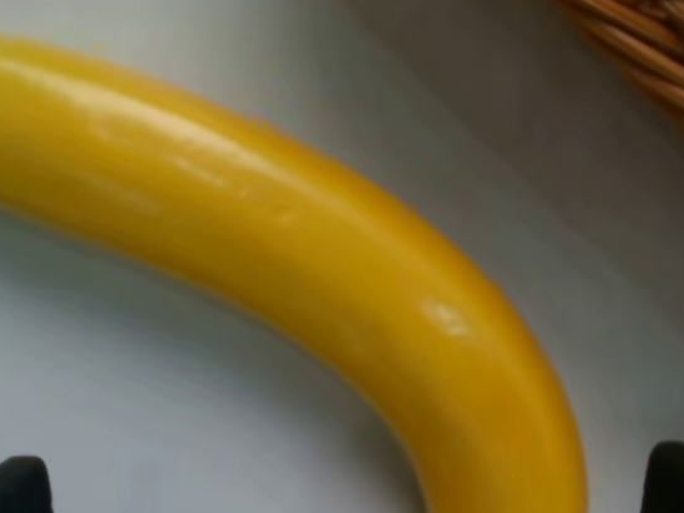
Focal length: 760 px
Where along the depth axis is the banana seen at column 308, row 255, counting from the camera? 6.3 inches
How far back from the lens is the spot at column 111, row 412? 7.8 inches
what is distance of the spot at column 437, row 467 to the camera 6.8 inches
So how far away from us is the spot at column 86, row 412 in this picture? 7.7 inches
